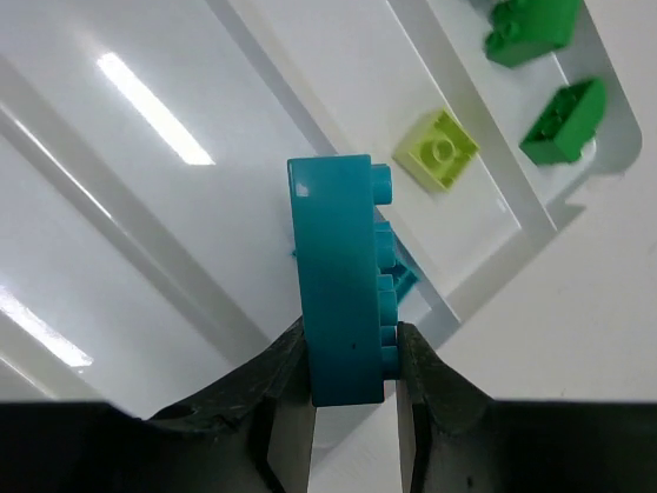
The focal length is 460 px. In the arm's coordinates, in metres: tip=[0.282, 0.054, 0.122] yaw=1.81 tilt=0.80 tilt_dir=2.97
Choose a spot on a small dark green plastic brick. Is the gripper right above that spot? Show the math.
Small dark green plastic brick: at (569, 121)
Going straight down, the gripper lands at: (358, 330)
Error right in the picture: about 0.154 m
Error up in the picture: about 0.086 m
Picture right, in the arm's axes = (cos(yaw), sin(yaw)) = (cos(1.81), sin(1.81)) = (-0.237, 0.972)
Picture up, in the arm's axes = (-sin(yaw), cos(yaw)) = (-0.972, -0.237)
Move = error right * picture right + error up * picture up = 0.154 * (-0.237, 0.972) + 0.086 * (-0.972, -0.237) = (-0.120, 0.129) m
Target = tip + move = (0.282, 0.054) + (-0.120, 0.129) = (0.162, 0.183) m
Distance to move = sqrt((-0.120)^2 + 0.129^2) = 0.176 m
Lined up (within 0.02 m)? 0.176 >= 0.02, so no
